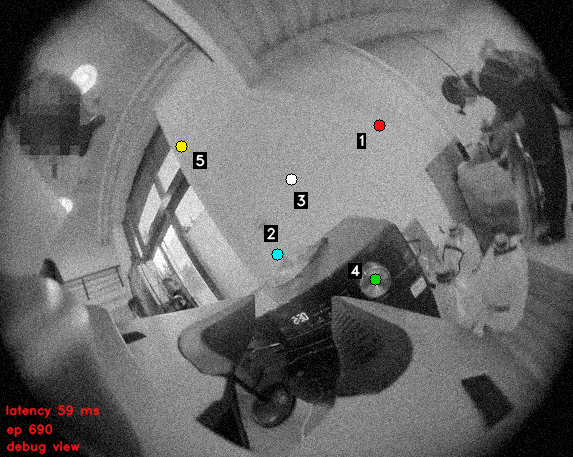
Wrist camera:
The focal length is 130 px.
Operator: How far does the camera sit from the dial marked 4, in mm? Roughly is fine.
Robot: 249
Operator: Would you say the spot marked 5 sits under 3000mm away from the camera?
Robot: yes
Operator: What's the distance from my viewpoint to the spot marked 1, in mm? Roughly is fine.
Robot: 861
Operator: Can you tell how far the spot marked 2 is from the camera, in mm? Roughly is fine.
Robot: 1188
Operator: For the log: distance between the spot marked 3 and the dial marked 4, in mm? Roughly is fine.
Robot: 996
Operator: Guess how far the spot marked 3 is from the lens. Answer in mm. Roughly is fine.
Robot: 1084
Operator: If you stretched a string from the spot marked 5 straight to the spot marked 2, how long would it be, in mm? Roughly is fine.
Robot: 1883
